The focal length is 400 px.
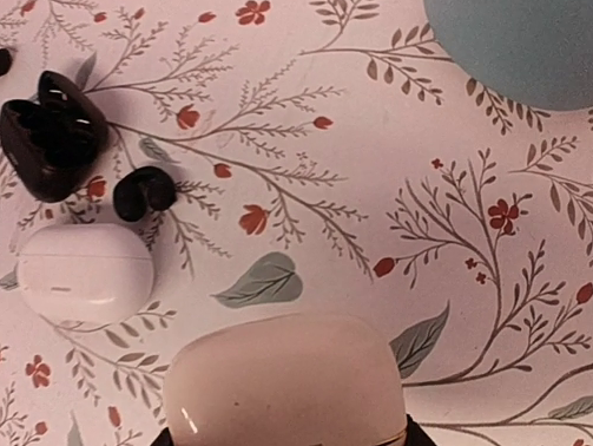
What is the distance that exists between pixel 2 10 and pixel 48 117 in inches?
6.03

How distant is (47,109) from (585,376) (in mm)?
267

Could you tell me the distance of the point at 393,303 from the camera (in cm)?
14.1

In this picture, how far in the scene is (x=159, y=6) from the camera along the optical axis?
0.183m

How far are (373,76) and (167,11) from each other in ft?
0.365

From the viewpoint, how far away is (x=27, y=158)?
14.7cm

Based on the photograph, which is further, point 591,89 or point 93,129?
point 93,129

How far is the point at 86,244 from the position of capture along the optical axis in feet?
0.455

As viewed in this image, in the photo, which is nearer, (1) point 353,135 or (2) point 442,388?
(2) point 442,388

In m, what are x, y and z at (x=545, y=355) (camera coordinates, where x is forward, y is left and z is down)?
(0.128, -0.096, 0.050)

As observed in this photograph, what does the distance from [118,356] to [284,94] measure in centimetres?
13.0

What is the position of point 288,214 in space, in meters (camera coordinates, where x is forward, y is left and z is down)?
(0.152, 0.003, -0.003)

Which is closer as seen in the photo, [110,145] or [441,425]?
[441,425]

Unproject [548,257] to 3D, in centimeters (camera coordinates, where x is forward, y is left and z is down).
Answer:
(13.5, -9.8, 1.3)

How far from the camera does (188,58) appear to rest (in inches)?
6.80

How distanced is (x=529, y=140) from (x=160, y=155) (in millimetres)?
155

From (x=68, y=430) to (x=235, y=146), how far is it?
5.93 inches

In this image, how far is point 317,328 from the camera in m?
0.081

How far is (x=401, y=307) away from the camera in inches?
5.52

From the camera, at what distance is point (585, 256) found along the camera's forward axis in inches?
5.21

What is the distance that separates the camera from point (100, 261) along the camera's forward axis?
0.137 meters
